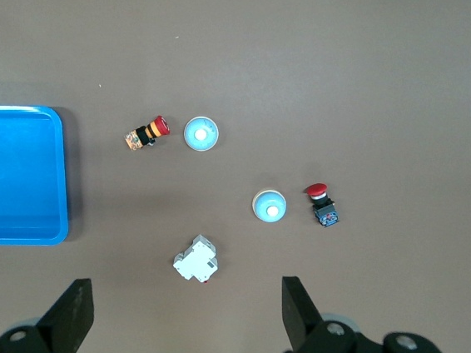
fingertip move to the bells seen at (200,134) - Right: 0.1 in; up: 2.7 in; forward: 16.5 in
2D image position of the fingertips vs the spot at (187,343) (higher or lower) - Higher
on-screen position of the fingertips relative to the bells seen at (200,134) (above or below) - Below
